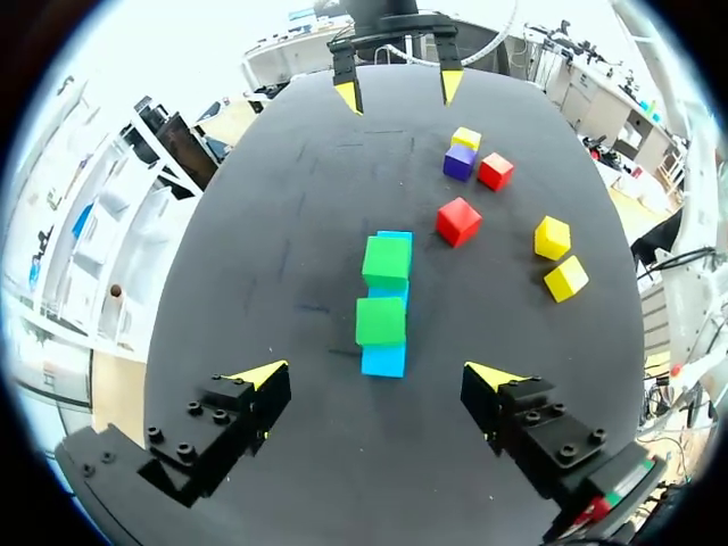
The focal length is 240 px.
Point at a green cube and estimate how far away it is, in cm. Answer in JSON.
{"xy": [380, 315], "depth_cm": 15.1}
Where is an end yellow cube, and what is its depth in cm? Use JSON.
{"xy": [466, 137], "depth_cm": 24.6}
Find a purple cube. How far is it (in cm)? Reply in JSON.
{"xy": [458, 158], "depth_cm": 23.2}
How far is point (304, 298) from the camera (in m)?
0.23
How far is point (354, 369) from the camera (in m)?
0.20
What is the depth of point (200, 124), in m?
0.79
